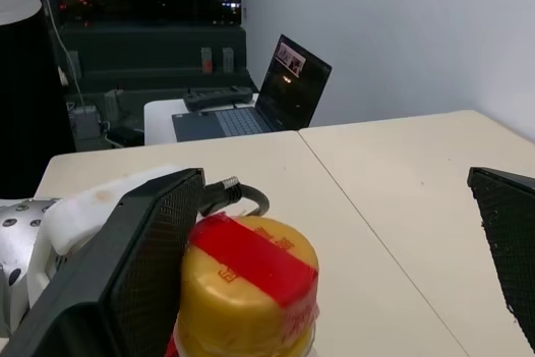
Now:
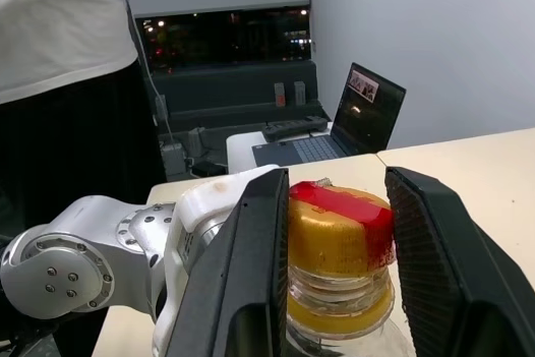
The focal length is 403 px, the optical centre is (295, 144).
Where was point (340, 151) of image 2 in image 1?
[264, 124]
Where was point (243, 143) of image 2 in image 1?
[162, 111]
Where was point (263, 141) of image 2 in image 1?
[185, 110]
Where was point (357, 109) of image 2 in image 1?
[283, 82]
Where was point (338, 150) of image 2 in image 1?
[262, 123]
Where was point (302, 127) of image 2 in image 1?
[226, 97]
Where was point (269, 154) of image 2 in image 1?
[189, 123]
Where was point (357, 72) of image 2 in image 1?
[285, 45]
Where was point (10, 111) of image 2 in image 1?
out of view
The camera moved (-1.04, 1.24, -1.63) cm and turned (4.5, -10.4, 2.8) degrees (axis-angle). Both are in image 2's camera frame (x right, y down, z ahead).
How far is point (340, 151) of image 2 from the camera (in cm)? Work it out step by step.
Match in image 1: (264, 124)
Lens distortion: small
Corrected for the turn = (264, 124) rotated by (-4.5, 10.4, -2.8) degrees = (337, 155)
Parallax in y = 155 − 151 = 4 px, too small to triangulate
Depth ≈ 108.4 cm
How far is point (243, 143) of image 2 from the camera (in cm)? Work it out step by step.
Match in image 1: (162, 111)
Lens distortion: small
Corrected for the turn = (162, 111) rotated by (-4.5, 10.4, -2.8) degrees = (239, 148)
Parallax in y = 148 − 143 = 5 px, too small to triangulate
Depth ≈ 117.3 cm
